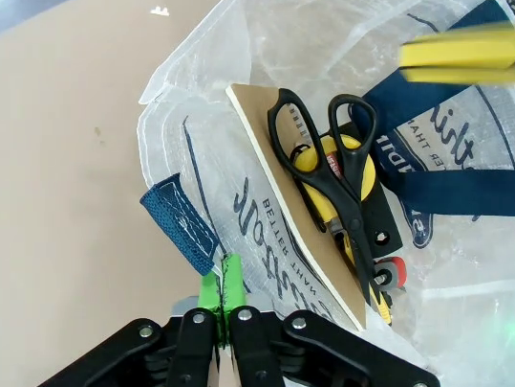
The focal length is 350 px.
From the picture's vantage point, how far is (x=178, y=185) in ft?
0.444

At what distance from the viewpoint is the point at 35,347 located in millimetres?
324

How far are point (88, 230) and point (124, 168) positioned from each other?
77mm

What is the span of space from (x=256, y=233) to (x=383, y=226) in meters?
0.123

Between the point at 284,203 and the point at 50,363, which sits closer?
the point at 284,203

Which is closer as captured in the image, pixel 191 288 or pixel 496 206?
pixel 496 206

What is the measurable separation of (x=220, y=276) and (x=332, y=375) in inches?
2.40

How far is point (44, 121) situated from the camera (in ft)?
1.059

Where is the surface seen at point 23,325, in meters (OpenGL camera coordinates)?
(-0.271, -0.157, -0.322)

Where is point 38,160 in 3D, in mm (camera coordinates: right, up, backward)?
(-237, 35, -323)

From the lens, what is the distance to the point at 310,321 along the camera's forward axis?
105mm

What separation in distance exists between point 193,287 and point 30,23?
0.363m

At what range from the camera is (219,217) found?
15.8cm

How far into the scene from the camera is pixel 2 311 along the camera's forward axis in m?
0.317

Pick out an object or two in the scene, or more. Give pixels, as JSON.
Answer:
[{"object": "shopping bag", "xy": [220, 142]}]

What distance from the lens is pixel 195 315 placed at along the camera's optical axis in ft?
0.351

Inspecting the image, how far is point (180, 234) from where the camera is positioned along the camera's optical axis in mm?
132

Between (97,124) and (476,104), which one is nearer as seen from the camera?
(476,104)
